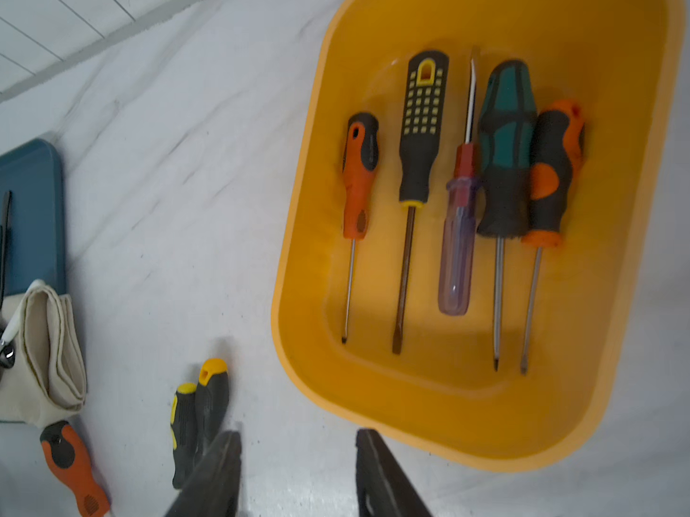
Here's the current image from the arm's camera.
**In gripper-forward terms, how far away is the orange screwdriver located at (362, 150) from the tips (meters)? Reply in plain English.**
Estimated 0.169 meters.

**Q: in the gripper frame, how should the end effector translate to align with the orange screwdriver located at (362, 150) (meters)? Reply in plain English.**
Approximately 0.043 meters right and 0.056 meters up.

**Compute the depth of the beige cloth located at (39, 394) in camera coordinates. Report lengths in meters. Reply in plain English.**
Approximately 0.313 meters.

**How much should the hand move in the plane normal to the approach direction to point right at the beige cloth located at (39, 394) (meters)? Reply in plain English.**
Go 0.256 meters left and 0.158 meters down.

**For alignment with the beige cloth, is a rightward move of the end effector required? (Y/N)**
N

